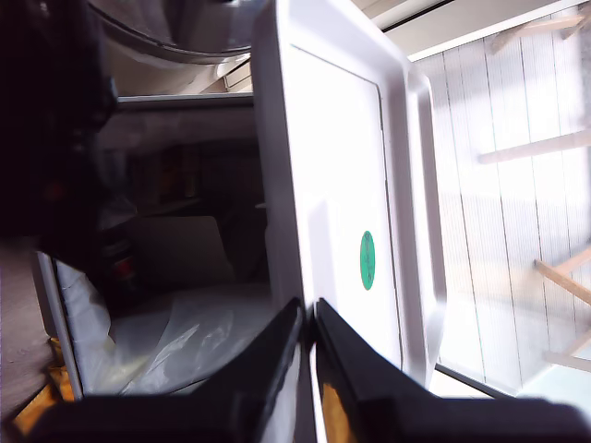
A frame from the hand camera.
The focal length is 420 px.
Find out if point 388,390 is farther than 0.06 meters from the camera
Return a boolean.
true
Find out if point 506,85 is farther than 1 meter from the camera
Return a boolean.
false
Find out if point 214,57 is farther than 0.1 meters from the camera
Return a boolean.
true
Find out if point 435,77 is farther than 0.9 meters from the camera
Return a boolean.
false
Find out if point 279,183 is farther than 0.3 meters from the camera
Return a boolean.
false
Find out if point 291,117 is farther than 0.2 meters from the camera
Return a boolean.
false
